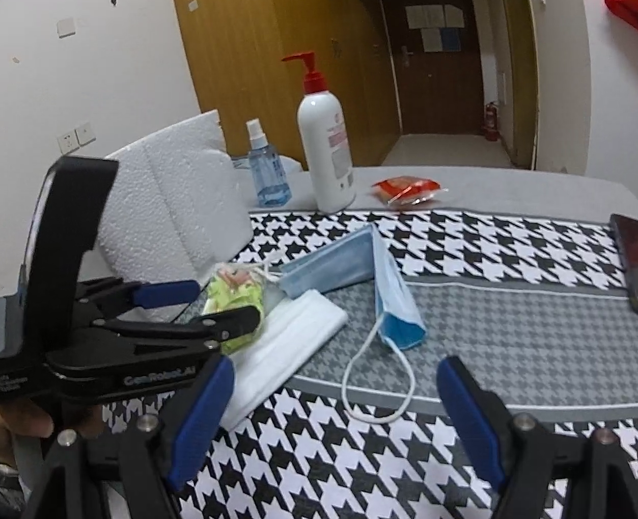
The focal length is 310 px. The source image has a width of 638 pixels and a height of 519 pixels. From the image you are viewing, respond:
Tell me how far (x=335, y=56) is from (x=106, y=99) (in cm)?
137.3

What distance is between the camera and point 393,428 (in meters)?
0.152

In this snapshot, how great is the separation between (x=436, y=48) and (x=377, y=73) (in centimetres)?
103.6

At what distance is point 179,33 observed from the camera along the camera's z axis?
4.091ft

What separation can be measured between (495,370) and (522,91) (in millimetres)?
2727

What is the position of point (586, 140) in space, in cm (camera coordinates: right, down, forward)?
(103.5, -48.9, 81.3)

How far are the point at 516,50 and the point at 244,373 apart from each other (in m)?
2.817

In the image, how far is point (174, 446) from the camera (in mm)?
64

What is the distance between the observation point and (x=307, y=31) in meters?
1.348

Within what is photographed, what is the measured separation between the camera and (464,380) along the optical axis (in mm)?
89

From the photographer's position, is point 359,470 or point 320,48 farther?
point 320,48

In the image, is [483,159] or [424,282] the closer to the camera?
[424,282]

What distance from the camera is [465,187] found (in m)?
0.376

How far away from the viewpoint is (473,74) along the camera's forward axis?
2.782 m

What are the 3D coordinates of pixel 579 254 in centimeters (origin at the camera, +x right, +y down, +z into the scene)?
(25.0, -0.8, 22.2)

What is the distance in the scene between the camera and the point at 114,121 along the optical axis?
1.056m

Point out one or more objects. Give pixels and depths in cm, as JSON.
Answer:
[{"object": "mask", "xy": [385, 286], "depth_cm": 19.7}]

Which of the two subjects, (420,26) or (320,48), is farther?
(420,26)
